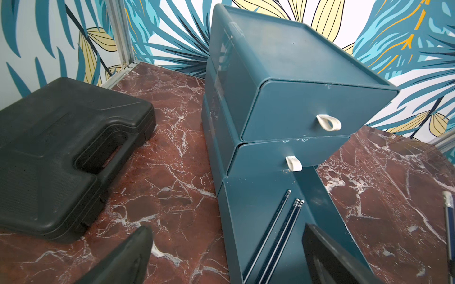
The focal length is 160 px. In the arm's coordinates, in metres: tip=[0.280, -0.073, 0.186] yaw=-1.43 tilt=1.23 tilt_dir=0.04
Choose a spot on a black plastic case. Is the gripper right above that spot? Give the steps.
Black plastic case: pixel (73, 130)
Going straight down, the gripper lands at: (193, 269)
Gap right in the image: about -0.207 m
Gap up in the image: about 0.147 m
Image right, in the arm's axes = (cos(yaw), sin(yaw)) = (cos(-1.43), sin(-1.43)) = (0.140, -0.990)
Image up, in the arm's axes = (-sin(yaw), cos(yaw)) = (0.990, 0.140)
Move = gap right * image right + gap up * image up = -0.207 * (0.140, -0.990) + 0.147 * (0.990, 0.140) = (0.117, 0.226) m
Goal = tip + move = (0.280, -0.073) + (0.117, 0.226) = (0.397, 0.153) m
Length of the move = sqrt(0.117^2 + 0.226^2) = 0.254 m
Lined up (within 0.02 m)? 0.254 >= 0.02, so no
